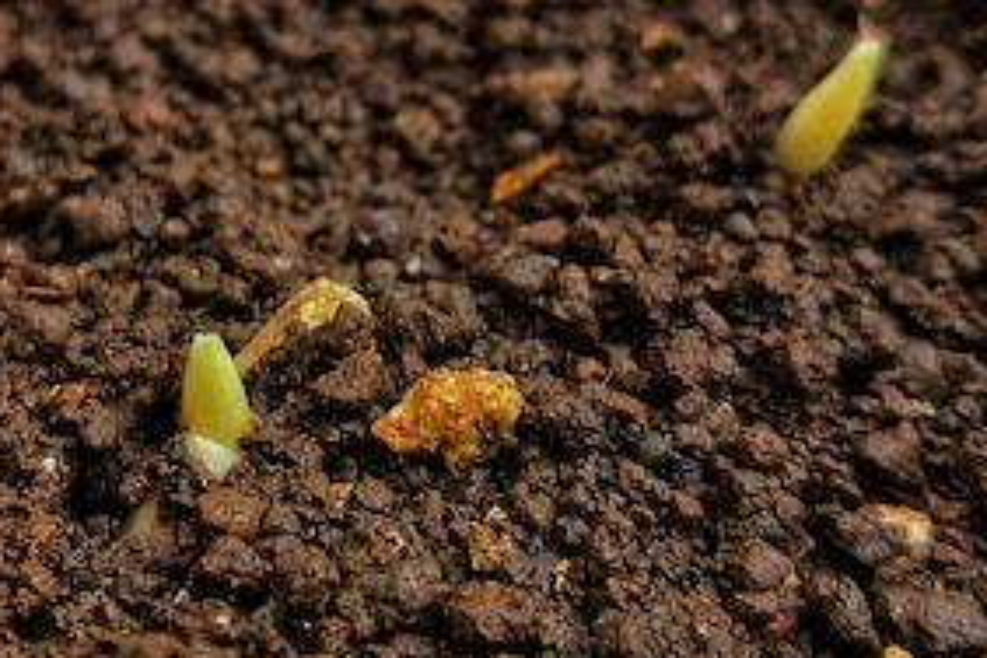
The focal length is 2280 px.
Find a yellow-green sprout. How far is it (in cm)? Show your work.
Pixel: (211, 407)
Endpoints: (208, 334), (218, 481)
Span in the image = sqrt((218 - 208)^2 + (481 - 334)^2) = 147 px
True span ≈ 1.2 cm
Depth = focal length * true span / span in the image = 2280 * 1.2 / 147 = 18.6 cm
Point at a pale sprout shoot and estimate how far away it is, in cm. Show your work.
Pixel: (831, 110)
Endpoints: (785, 173), (880, 36)
Span in the image = sqrt((880 - 785)^2 + (173 - 36)^2) = 167 px
True span ≈ 1.5 cm
Depth = focal length * true span / span in the image = 2280 * 1.5 / 167 = 20.5 cm
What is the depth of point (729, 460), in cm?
18.3
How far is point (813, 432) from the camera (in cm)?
18.6
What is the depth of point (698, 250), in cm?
19.9
